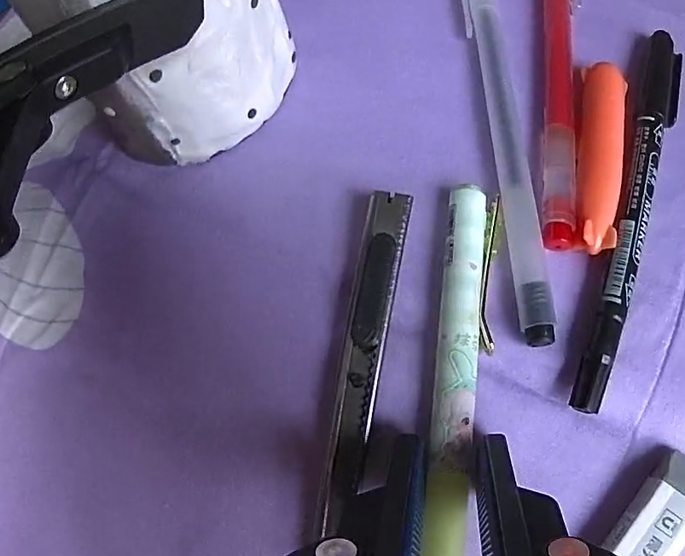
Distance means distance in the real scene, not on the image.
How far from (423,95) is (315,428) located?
0.350 feet

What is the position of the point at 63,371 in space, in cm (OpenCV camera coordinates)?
(-9.3, 2.8, 15.4)

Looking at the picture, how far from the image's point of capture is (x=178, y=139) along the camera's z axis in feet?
0.508

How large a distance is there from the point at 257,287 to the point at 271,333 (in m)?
0.014

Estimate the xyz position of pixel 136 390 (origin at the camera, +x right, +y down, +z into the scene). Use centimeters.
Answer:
(-6.2, 3.2, 14.6)

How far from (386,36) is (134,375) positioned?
0.457 ft

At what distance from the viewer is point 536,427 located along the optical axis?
119 mm

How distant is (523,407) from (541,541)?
0.049 meters

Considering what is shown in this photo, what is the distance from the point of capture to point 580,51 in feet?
0.516

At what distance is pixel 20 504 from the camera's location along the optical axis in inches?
5.60

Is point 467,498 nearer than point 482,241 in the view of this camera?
Yes

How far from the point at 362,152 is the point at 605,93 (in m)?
0.076

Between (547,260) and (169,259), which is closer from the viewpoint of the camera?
(547,260)

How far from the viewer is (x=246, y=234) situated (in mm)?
155

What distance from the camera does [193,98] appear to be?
0.464ft

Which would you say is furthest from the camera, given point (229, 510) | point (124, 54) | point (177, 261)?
point (177, 261)

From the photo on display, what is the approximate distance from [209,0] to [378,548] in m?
0.127

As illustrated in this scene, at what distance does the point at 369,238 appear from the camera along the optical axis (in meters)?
0.141

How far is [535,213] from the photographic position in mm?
137

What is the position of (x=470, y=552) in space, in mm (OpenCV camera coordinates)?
(29, 67, 114)

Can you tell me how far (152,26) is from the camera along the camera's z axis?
0.346ft

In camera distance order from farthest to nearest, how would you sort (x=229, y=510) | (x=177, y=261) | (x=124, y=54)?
1. (x=177, y=261)
2. (x=229, y=510)
3. (x=124, y=54)
